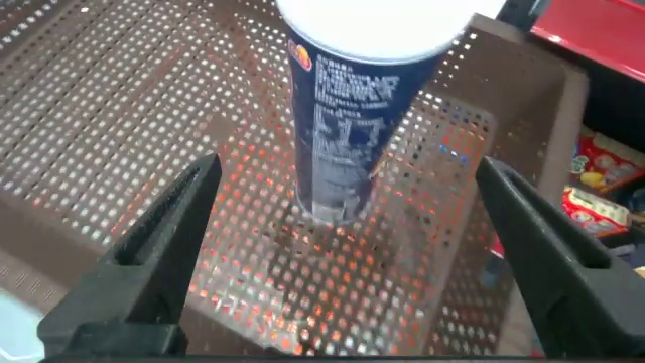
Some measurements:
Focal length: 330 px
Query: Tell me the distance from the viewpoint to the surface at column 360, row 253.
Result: The photo places the surface at column 360, row 253 at a depth of 10.7 in.
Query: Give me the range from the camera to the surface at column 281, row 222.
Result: From where the picture was taken, the surface at column 281, row 222 is about 10.9 in away.
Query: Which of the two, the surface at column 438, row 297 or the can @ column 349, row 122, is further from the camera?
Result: Between the surface at column 438, row 297 and the can @ column 349, row 122, the more distant from the lens is the surface at column 438, row 297.
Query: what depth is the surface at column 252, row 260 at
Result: Relative to the camera, the surface at column 252, row 260 sits at a depth of 10.4 in.
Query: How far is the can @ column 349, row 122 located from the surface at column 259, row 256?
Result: distance from the can @ column 349, row 122 to the surface at column 259, row 256 is roughly 6.8 in
